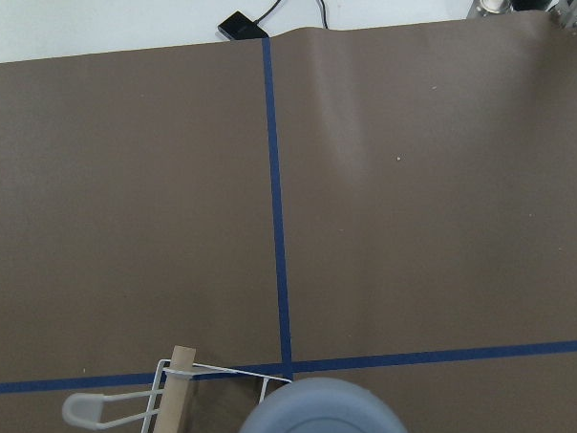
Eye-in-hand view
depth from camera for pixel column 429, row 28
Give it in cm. 53.8 cm
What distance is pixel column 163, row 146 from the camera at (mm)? 512 mm
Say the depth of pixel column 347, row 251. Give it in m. 0.459 m
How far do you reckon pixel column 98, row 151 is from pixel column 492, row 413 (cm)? 49.2 cm
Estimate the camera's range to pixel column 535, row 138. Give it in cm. 48.4 cm
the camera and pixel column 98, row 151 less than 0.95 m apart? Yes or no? yes
